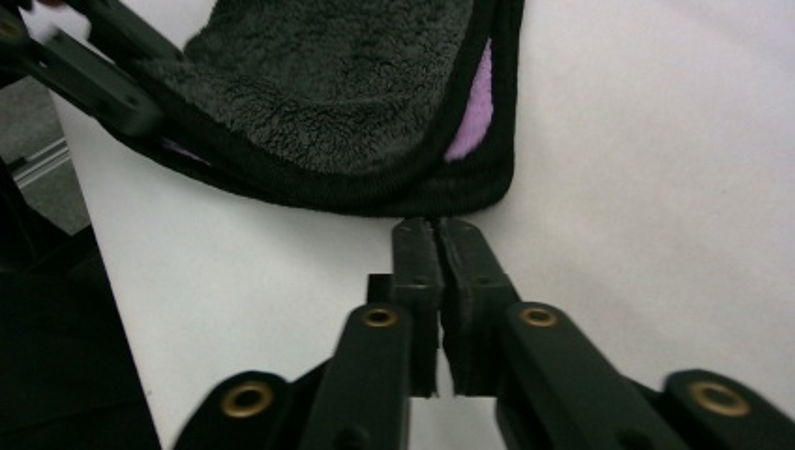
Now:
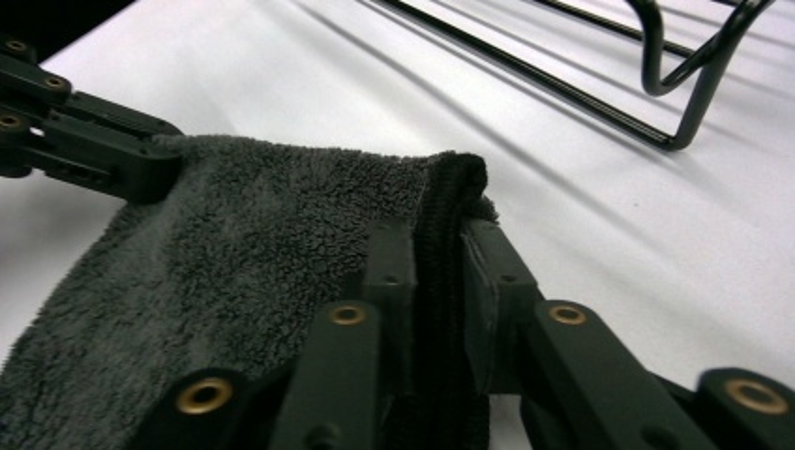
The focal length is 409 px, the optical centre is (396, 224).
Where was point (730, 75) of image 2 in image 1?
out of view
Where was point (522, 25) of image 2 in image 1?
out of view
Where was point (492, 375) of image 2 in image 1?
on the gripper
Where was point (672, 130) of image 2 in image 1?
out of view
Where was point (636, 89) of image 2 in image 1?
out of view
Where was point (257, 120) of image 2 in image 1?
out of view
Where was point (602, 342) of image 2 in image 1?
on the gripper
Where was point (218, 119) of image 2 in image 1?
out of view
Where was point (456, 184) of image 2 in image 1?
moved
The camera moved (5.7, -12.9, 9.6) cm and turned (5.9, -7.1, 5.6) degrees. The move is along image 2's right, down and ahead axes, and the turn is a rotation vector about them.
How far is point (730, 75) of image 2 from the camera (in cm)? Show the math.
In image 1: out of view, so can't triangulate
Estimated depth ≈ 12.1 cm
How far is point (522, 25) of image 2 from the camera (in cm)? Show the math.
In image 1: out of view, so can't triangulate
Estimated depth ≈ 15.9 cm
